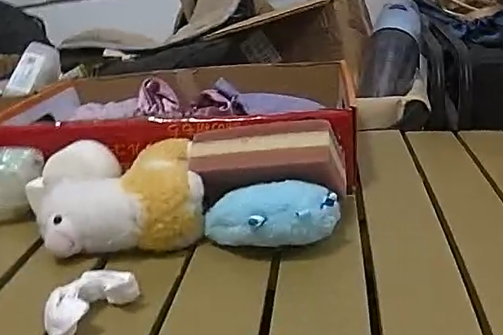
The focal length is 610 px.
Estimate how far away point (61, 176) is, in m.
0.460
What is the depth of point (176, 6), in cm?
118.8
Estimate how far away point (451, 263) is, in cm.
35.1
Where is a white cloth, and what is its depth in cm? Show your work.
Location: (88, 298)
Opposite edges: (43, 325), (132, 274)
Size in pixels = √((132 − 43)² + (325 − 274)²) = 103 px
Real size ≈ 5.9 cm
Distance = focal length × real size / size in pixels = 610 × 5.9 / 103 = 34.9 cm
